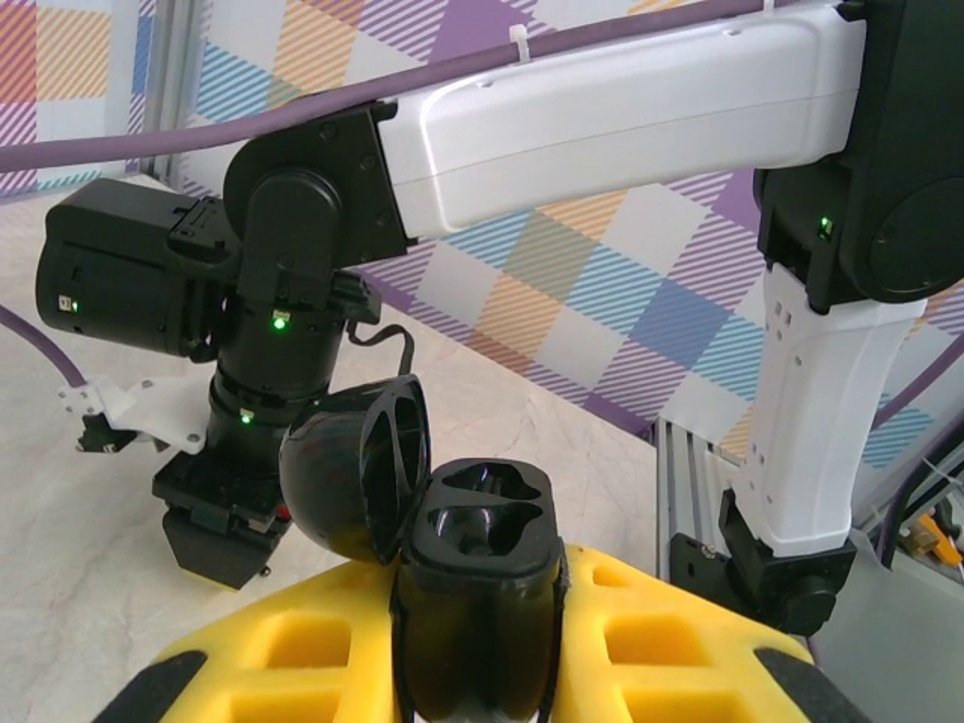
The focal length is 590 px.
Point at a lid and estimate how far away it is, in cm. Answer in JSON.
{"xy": [353, 463], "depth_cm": 6.8}
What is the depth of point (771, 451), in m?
0.353
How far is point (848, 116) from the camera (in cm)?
22.3
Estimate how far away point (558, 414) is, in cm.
66.8
